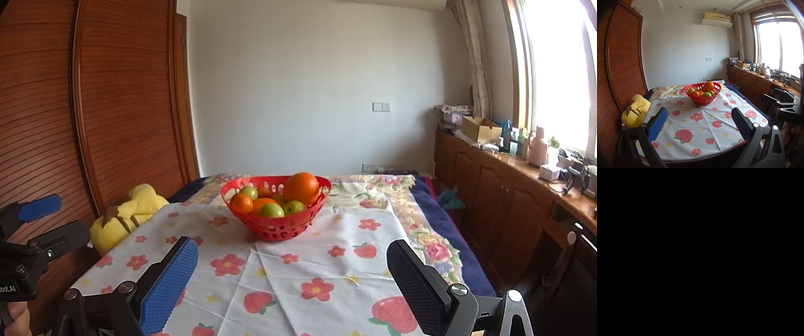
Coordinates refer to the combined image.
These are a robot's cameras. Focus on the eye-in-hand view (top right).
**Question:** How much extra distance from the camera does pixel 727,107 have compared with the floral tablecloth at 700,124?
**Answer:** 0.11 metres

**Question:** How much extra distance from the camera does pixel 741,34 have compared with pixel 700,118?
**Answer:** 1.24 metres

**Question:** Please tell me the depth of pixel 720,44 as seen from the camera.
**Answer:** 2.03 metres

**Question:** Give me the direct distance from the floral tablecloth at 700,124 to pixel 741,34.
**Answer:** 2.35 metres

